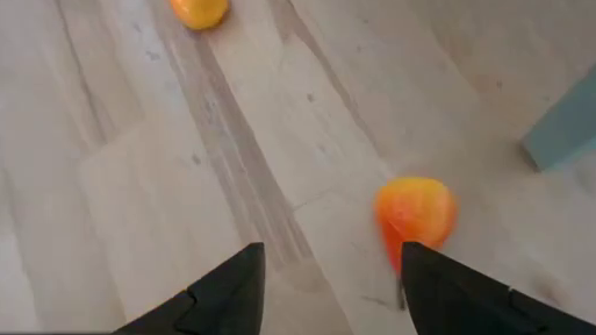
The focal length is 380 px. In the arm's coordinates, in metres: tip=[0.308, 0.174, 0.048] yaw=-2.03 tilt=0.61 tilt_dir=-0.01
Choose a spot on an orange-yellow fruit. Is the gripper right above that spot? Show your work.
Orange-yellow fruit: at (414, 204)
Spot straight below the gripper: (355, 258)
Offset right in the image ≈ 0.024 m
Offset up in the image ≈ 0.020 m
Image right, in the arm's axes = (cos(yaw), sin(yaw)) = (cos(-2.03), sin(-2.03)) = (-0.443, -0.896)
Image up, in the arm's axes = (-sin(yaw), cos(yaw)) = (0.896, -0.443)
Move = offset right · image right + offset up · image up = 0.024 · (-0.443, -0.896) + 0.020 · (0.896, -0.443) = (0.007, -0.030) m
Target = tip + move = (0.308, 0.174) + (0.007, -0.030) = (0.315, 0.144) m
Distance to move = √(0.007² + (-0.030)²) = 0.031 m
Lined up (within 0.02 m)? 0.031 ≥ 0.02, so no
